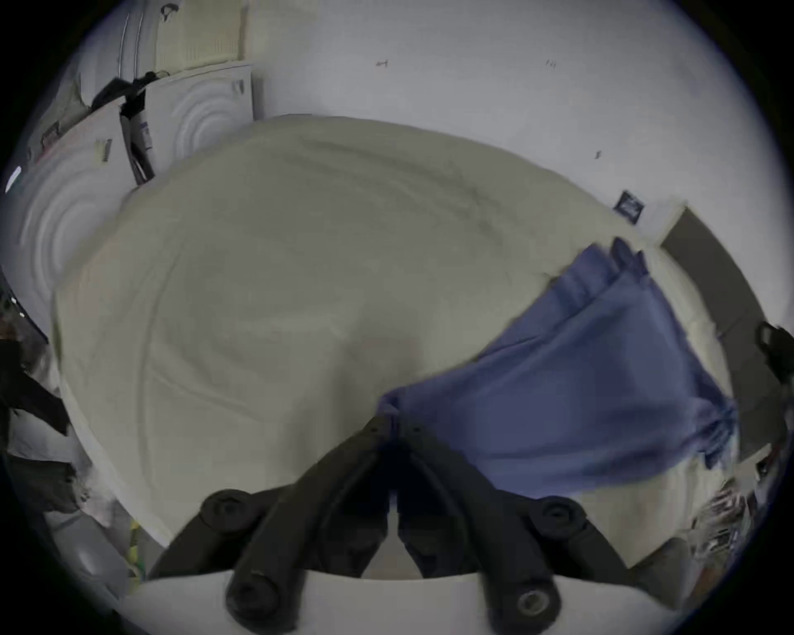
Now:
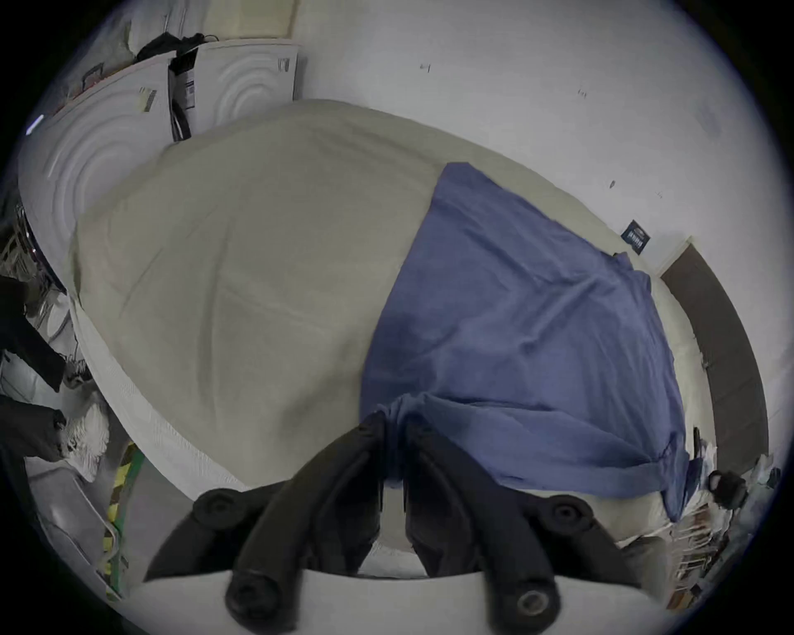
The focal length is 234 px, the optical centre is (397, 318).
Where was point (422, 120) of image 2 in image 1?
[388, 119]
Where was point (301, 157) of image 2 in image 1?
[243, 184]
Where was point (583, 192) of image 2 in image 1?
[568, 169]
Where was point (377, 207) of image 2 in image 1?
[317, 232]
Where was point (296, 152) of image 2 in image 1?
[239, 179]
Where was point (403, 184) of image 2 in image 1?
[352, 194]
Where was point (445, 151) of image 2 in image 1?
[409, 147]
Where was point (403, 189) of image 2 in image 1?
[352, 201]
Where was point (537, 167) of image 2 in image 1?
[516, 150]
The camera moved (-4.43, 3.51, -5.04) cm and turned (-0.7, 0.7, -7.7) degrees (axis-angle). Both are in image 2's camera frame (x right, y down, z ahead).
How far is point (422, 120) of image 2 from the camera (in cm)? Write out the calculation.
In image 1: (388, 119)
Lens distortion: too large to triangulate
Depth by eye ≈ 80.1 cm
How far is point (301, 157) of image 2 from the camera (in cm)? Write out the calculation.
In image 1: (243, 184)
Lens distortion: too large to triangulate
Depth by eye ≈ 31.1 cm
